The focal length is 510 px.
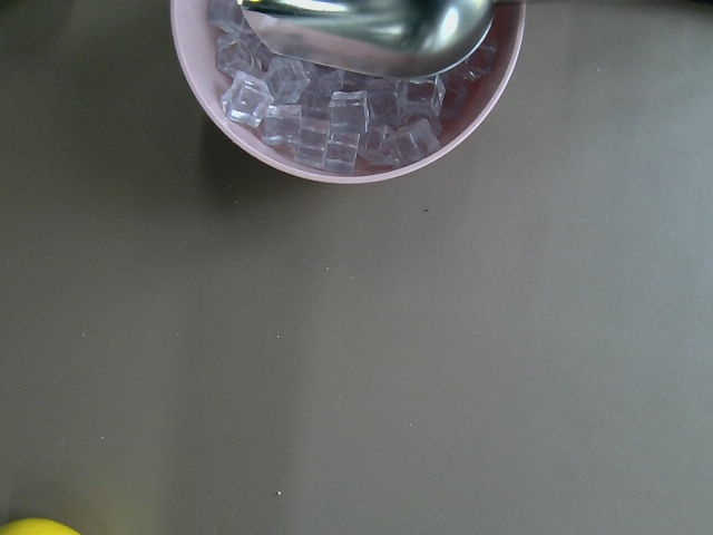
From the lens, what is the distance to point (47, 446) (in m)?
0.39

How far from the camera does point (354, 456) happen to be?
38.3cm

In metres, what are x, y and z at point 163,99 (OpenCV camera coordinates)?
(-0.146, -0.125, 0.387)

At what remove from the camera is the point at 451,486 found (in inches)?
15.02

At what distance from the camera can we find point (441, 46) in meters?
0.28

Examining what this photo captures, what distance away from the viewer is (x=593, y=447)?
0.38m

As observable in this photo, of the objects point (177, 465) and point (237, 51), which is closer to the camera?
point (237, 51)

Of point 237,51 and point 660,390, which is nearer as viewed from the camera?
point 237,51

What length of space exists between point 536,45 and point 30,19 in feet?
1.25

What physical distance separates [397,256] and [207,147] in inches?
6.45

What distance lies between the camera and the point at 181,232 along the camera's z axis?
15.20 inches

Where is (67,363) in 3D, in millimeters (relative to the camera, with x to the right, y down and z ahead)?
(-218, 74, 386)

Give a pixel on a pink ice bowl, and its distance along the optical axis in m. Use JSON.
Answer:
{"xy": [347, 100], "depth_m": 0.327}

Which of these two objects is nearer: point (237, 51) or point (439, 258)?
point (237, 51)

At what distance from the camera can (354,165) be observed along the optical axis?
33.2 cm

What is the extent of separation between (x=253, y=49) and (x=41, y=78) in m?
0.18

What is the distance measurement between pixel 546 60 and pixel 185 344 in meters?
0.34

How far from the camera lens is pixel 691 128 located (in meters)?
0.38
